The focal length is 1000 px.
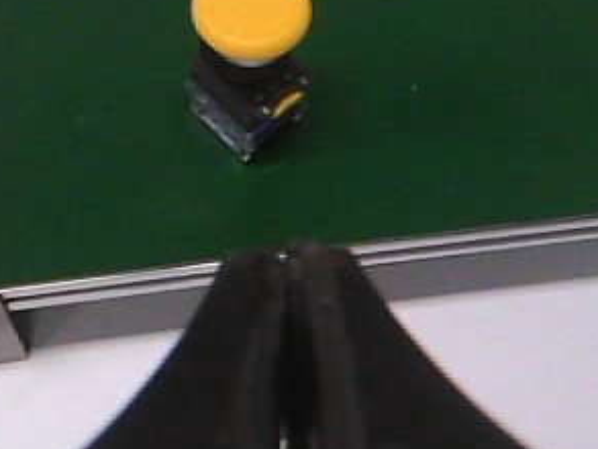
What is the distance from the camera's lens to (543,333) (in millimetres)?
428

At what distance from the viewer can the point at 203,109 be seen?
36.2 cm

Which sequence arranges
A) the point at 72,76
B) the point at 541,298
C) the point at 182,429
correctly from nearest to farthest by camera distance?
1. the point at 182,429
2. the point at 72,76
3. the point at 541,298

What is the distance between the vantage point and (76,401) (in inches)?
15.85

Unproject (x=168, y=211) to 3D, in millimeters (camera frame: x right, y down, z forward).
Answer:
(-47, -5, 361)

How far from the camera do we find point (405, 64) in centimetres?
39.3

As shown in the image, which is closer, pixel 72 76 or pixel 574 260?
pixel 72 76

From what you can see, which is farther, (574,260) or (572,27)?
(574,260)

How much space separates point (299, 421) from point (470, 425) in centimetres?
3.7

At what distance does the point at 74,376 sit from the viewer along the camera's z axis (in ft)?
1.332

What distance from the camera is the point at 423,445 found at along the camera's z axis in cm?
7.8

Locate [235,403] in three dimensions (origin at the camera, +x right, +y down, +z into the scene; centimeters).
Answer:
(-0.5, 1.4, 8.5)

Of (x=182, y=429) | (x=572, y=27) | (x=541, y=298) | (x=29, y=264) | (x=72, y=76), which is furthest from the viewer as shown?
(x=541, y=298)

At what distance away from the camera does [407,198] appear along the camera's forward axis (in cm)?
36.9

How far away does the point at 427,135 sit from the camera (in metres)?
0.381

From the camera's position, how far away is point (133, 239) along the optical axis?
0.356 m

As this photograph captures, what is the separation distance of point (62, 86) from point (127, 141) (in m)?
0.035

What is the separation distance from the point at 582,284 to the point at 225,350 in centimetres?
36.7

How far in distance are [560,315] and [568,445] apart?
0.052 metres

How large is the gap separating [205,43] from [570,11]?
0.547ft

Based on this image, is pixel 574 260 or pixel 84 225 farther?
pixel 574 260

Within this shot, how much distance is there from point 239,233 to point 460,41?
0.122 metres

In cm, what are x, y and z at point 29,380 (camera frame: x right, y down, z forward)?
(-10.6, 6.0, 40.4)
